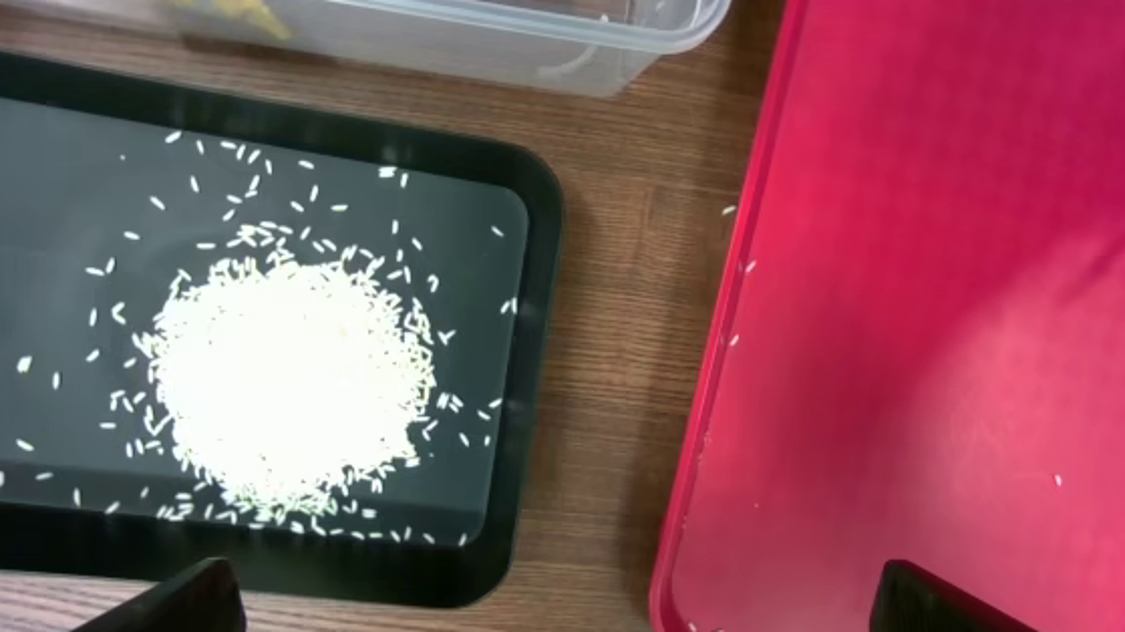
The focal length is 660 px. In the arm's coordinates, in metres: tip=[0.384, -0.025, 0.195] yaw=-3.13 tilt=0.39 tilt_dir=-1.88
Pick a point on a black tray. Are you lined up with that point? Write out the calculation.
Black tray: at (13, 532)
Where the gripper would land: (501, 396)
Gap right in the picture ≈ -0.203 m
Gap up in the picture ≈ -0.055 m
Picture right, in the arm's axes = (cos(yaw), sin(yaw)) = (cos(-3.13), sin(-3.13)) = (-1.000, -0.012)
Picture up, in the arm's axes = (-sin(yaw), cos(yaw)) = (0.012, -1.000)
Move = gap right × picture right + gap up × picture up = -0.203 × (-1.000, -0.012) + (-0.055) × (0.012, -1.000) = (0.202, 0.057) m
Goal = tip + move = (0.384, -0.025) + (0.202, 0.057) = (0.586, 0.032) m
Distance to move = √(0.202² + 0.057²) = 0.210 m
Lined up (within 0.02 m)? 0.210 ≥ 0.02, so no
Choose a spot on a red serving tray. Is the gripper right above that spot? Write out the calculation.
Red serving tray: at (952, 373)
Where the gripper would land: (501, 396)
Gap right in the picture ≈ 0.226 m
Gap up in the picture ≈ 0.010 m
Picture right, in the arm's axes = (cos(yaw), sin(yaw)) = (cos(-3.13), sin(-3.13)) = (-1.000, -0.012)
Picture up, in the arm's axes = (-sin(yaw), cos(yaw)) = (0.012, -1.000)
Move = gap right × picture right + gap up × picture up = 0.226 × (-1.000, -0.012) + 0.010 × (0.012, -1.000) = (-0.226, -0.013) m
Goal = tip + move = (0.384, -0.025) + (-0.226, -0.013) = (0.158, -0.038) m
Distance to move = √((-0.226)² + (-0.013)²) = 0.226 m
Lined up (within 0.02 m)? 0.226 ≥ 0.02, so no
